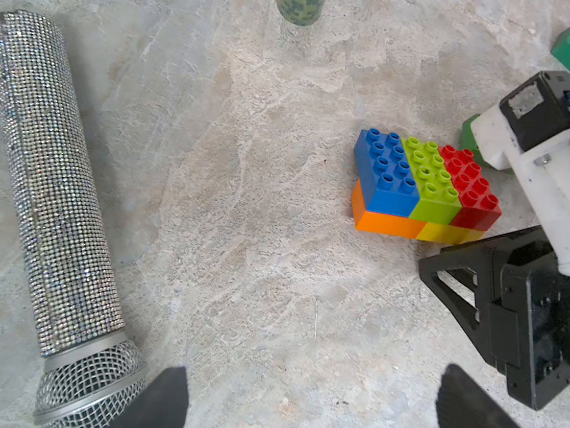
Using only one horizontal arrow key, which one, left or right, walks a crosshair from the glittery silver microphone located at x=59, y=191 onto the small two-layer lego slab located at x=423, y=191?
A. right B. left
Answer: A.
To approach the small two-layer lego slab located at x=423, y=191 from its side facing toward the gripper, should you come in from the left or right, in the camera's view?
A. left B. right
Answer: A.
Approaching the yellow brick located at x=446, y=233 to sweep it over to the glittery silver microphone located at x=59, y=191: come at it from the right or left, in camera terms?
A. left B. right
Answer: B.
